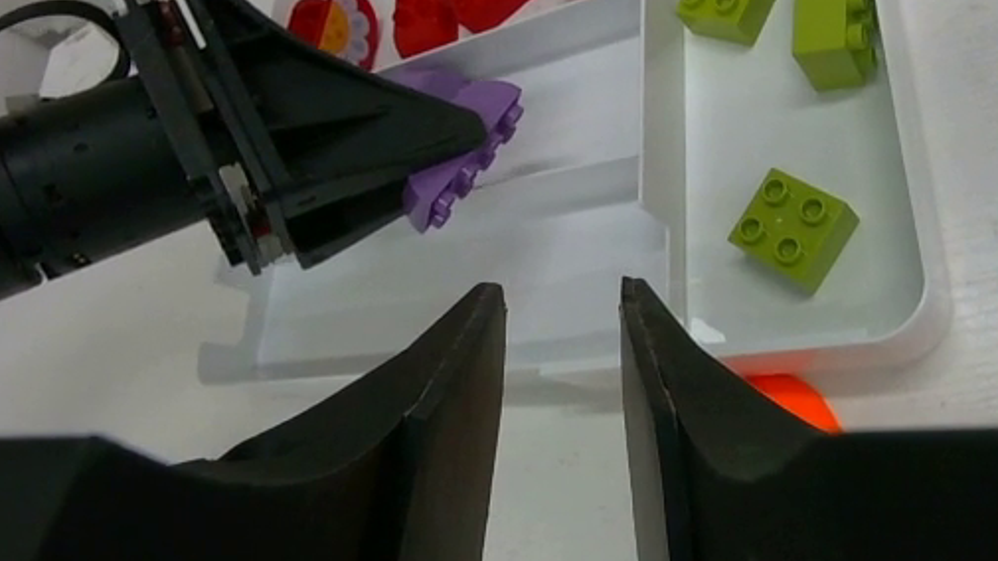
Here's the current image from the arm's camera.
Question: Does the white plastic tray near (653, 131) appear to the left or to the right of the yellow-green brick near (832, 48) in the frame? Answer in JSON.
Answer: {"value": "left"}

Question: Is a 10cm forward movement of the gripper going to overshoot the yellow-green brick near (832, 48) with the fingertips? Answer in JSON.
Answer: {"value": false}

